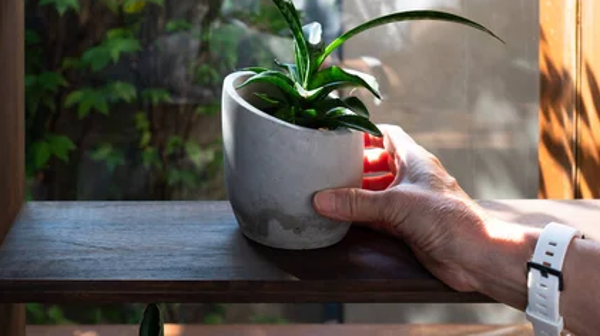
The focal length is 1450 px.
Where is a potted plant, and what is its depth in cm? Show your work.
Location: (298, 127)
Endpoints: (272, 244), (318, 24)
Apparent span = sqrt((318 - 272)^2 + (244 - 24)^2) = 225 px
Actual span: about 15.7 cm
Depth = focal length * actual span / apparent span = 1450 * 15.7 / 225 = 101.2 cm
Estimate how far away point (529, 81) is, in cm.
135.2
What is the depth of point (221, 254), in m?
1.012
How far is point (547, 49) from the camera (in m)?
1.337
